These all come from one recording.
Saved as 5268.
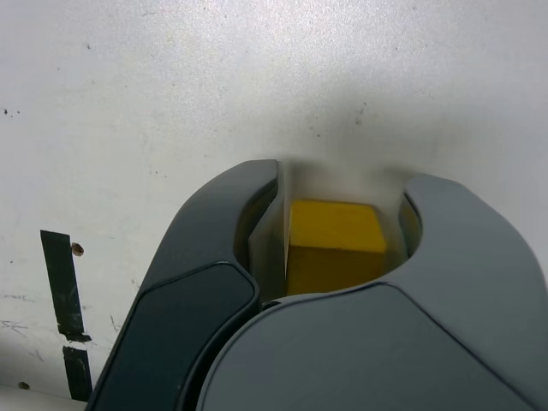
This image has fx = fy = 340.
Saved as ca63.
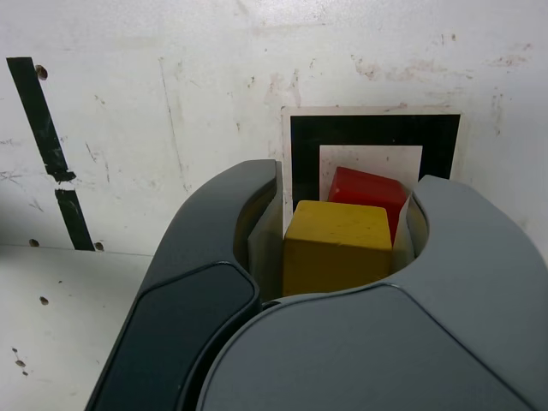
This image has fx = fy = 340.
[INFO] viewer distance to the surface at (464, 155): 18.8 centimeters
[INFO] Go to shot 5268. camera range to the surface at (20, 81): 16.9 centimeters
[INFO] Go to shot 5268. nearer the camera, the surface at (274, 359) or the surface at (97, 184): The surface at (274, 359)
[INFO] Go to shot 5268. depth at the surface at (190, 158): 16.9 centimeters
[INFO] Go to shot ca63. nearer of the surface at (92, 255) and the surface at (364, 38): The surface at (364, 38)
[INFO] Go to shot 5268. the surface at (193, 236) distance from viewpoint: 8.5 centimeters
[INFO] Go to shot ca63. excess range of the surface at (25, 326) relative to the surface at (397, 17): 17.4 centimeters
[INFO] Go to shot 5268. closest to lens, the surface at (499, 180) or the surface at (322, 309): The surface at (322, 309)
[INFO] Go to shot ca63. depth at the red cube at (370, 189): 18.1 centimeters
